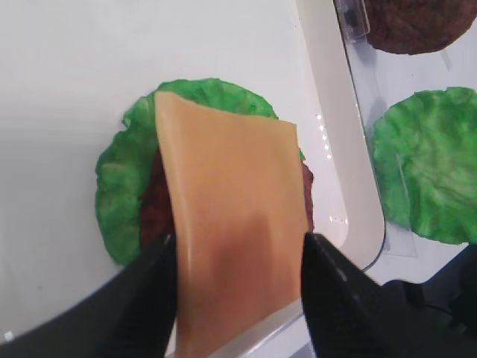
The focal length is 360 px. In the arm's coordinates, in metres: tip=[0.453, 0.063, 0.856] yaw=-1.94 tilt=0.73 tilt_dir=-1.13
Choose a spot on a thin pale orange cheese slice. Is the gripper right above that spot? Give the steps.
Thin pale orange cheese slice: pixel (232, 165)
Going straight down, the gripper lands at: (159, 236)
Offset right in the picture ~ 0.003 m
Offset up in the picture ~ 0.029 m
Picture right, in the arm's axes = (cos(yaw), sin(yaw)) = (cos(-1.94), sin(-1.94)) = (-0.361, -0.933)
Picture up, in the arm's axes = (-sin(yaw), cos(yaw)) = (0.933, -0.361)
Move = offset right * picture right + offset up * picture up = 0.003 * (-0.361, -0.933) + 0.029 * (0.933, -0.361) = (0.026, -0.013) m
New position = tip + move = (0.453, 0.063) + (0.026, -0.013) = (0.479, 0.050) m
Distance to move = sqrt(0.026**2 + (-0.013)**2) = 0.029 m
Lined up (within 0.02 m)? 0.029 >= 0.02, so no
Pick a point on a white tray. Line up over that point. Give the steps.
White tray: pixel (78, 60)
Going straight down, the gripper lands at: (159, 236)
Offset right in the picture ~ -0.042 m
Offset up in the picture ~ 0.083 m
Picture right, in the arm's axes = (cos(yaw), sin(yaw)) = (cos(-1.94), sin(-1.94)) = (-0.361, -0.933)
Picture up, in the arm's axes = (-sin(yaw), cos(yaw)) = (0.933, -0.361)
Move = offset right * picture right + offset up * picture up = -0.042 * (-0.361, -0.933) + 0.083 * (0.933, -0.361) = (0.093, 0.009) m
New position = tip + move = (0.453, 0.063) + (0.093, 0.009) = (0.546, 0.072) m
Distance to move = sqrt(0.093**2 + 0.009**2) = 0.093 m
Lined up before the move (within 0.02 m)? 0.093 >= 0.02, so no
